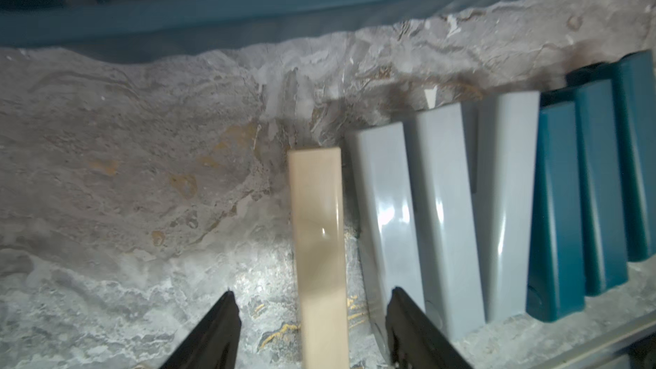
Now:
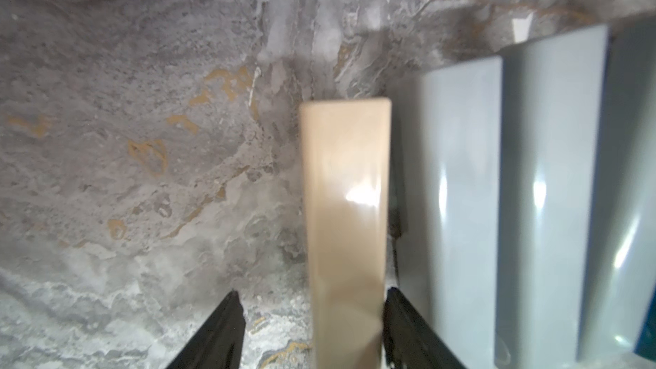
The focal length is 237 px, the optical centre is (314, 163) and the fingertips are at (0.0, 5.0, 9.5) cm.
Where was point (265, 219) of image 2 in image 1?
[264, 227]
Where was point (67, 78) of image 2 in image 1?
[132, 135]
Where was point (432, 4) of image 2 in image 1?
[371, 82]
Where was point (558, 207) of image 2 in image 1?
[453, 219]
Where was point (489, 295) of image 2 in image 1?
[417, 276]
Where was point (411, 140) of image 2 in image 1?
[357, 173]
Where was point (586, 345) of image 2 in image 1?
[491, 310]
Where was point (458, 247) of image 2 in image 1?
[392, 248]
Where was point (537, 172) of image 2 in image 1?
[436, 196]
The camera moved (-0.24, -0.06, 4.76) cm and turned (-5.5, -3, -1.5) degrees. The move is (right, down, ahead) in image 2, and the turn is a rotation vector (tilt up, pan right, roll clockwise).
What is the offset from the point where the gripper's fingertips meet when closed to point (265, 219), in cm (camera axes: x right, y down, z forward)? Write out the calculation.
Same point in image 1: (264, 227)
Lens distortion: small, but non-square pixels can throw off triangulation
Depth ≈ 10.5 cm
Right of the camera ≈ -2.2 cm
Down from the camera ≈ 2.3 cm
Offset = (right, down, depth) - fingertips = (-2.2, 2.3, 10.5) - (0.0, 5.0, 9.5) = (-2.2, -2.7, 1.0) cm
Between the fingers? no
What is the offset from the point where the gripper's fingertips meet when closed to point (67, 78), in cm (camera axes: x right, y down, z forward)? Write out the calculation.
Same point in image 1: (132, 135)
Lens distortion: small
Without the rotation = (132, 135) rotated by (5.5, 3, 1.5) degrees = (149, 109)
Disparity in x = 149 - 67 = 82 px
Pixels from centre = 149 - 314 = -165 px
Depth = (focal length × move right - pixels from centre × move ahead) / disparity = (237 × (-0.24) - (-165) × 4.76) / 82 = (-56.88 - (-785.4)) / 82 = 728.52 / 82 = 8.9 cm
Right of the camera ≈ -9.3 cm
Down from the camera ≈ -3.0 cm
Offset = (right, down, depth) - fingertips = (-9.3, -3.0, 8.9) - (0.0, 5.0, 9.5) = (-9.3, -8.0, -0.6) cm
Between the fingers? no
